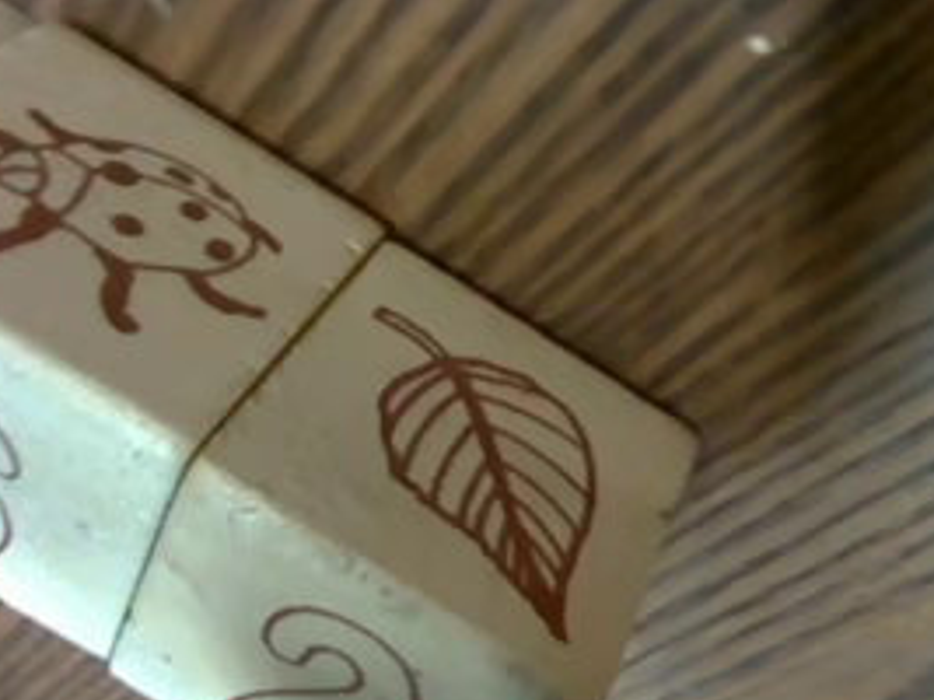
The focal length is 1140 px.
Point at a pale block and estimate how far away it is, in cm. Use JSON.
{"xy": [404, 554], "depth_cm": 7.6}
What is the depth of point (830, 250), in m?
0.085
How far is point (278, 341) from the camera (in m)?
0.082
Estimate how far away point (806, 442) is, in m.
0.096
